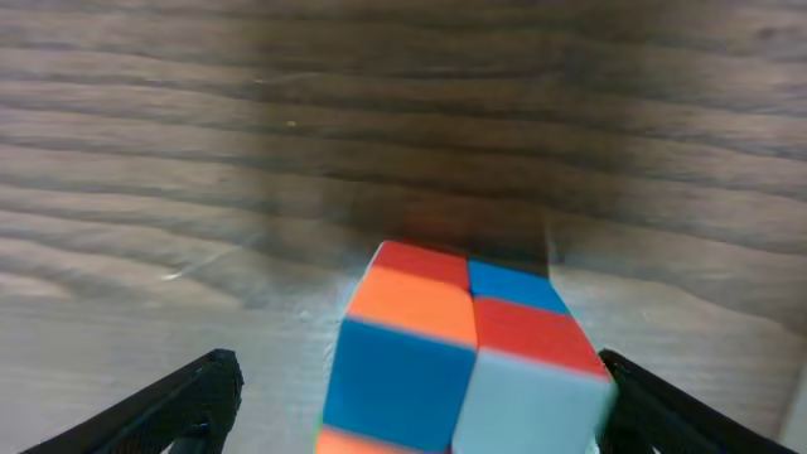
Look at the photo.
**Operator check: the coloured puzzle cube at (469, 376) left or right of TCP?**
right

